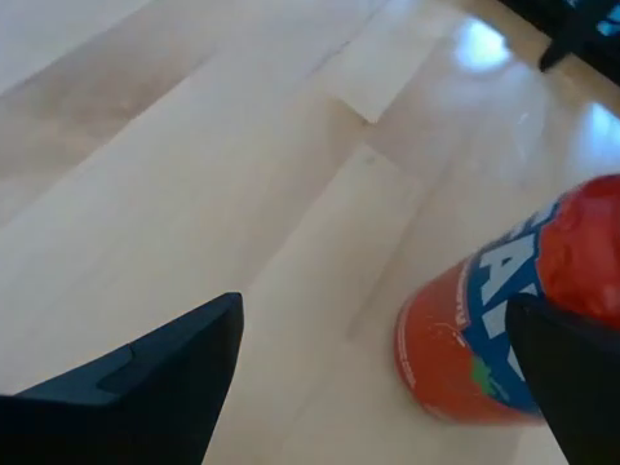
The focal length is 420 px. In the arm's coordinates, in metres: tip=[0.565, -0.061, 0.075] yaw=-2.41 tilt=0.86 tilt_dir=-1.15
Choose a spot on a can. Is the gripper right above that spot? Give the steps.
Can: at (567, 304)
Going straight down, the gripper lands at: (303, 358)
Error right in the picture ≈ 0.038 m
Error up in the picture ≈ -0.002 m
Picture right, in the arm's axes = (cos(yaw), sin(yaw)) = (cos(-2.41), sin(-2.41)) = (-0.744, -0.668)
Picture up, in the arm's axes = (-sin(yaw), cos(yaw)) = (0.668, -0.744)
Move = error right × picture right + error up × picture up = 0.038 × (-0.744, -0.668) + (-0.002) × (0.668, -0.744) = (-0.030, -0.024) m
Target = tip + move = (0.565, -0.061) + (-0.030, -0.024) = (0.535, -0.085) m
Length of the move = √((-0.030)² + (-0.024)²) = 0.038 m
Lined up (within 0.02 m)? 0.038 ≥ 0.02, so no
